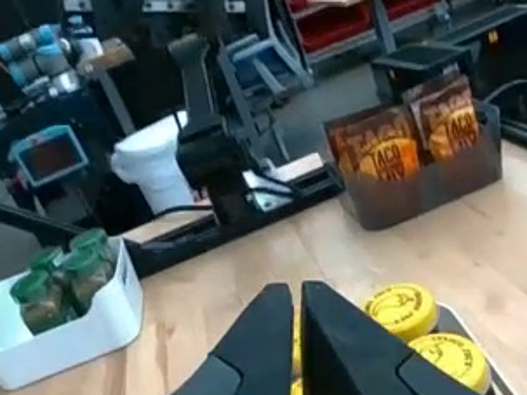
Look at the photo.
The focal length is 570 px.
The real-world width of the green-lidded spice jar located at column 35, row 291 is close to 5 centimetres.
